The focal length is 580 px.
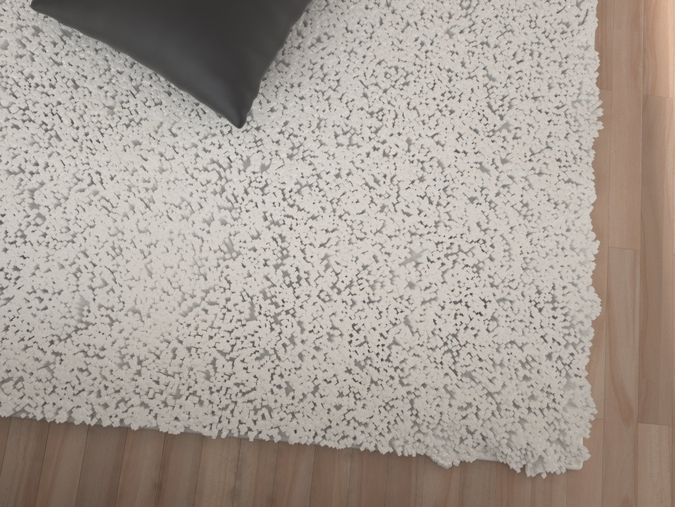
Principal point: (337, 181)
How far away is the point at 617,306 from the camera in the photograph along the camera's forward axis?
56.9 inches

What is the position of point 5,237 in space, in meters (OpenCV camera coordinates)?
(-0.76, 0.13, 1.34)

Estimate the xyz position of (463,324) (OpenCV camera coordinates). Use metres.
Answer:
(0.30, 0.34, 1.37)

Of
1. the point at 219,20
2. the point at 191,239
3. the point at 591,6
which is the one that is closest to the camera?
the point at 219,20

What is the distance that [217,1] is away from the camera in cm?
127

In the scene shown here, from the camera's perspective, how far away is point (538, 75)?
1.49m

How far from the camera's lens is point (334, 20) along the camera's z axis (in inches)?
58.0

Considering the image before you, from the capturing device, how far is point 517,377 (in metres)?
1.37

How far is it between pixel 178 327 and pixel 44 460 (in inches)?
16.0

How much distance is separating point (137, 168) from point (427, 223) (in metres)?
0.71

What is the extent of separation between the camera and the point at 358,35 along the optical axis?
58.0 inches

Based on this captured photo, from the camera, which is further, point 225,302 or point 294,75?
point 294,75

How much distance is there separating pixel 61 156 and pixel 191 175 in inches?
11.9

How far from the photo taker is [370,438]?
1.31 metres

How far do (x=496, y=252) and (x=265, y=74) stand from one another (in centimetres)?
71

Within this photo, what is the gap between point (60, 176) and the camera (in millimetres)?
1358

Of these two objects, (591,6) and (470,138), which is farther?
(591,6)

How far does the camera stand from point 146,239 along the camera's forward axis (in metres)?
1.36

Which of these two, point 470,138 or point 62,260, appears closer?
point 62,260

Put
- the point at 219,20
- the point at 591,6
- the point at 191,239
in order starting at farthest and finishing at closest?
the point at 591,6 > the point at 191,239 > the point at 219,20

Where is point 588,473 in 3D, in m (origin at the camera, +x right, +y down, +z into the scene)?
(0.59, 0.69, 1.37)

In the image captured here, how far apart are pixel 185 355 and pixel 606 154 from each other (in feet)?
3.80

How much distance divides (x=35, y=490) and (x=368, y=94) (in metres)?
1.17
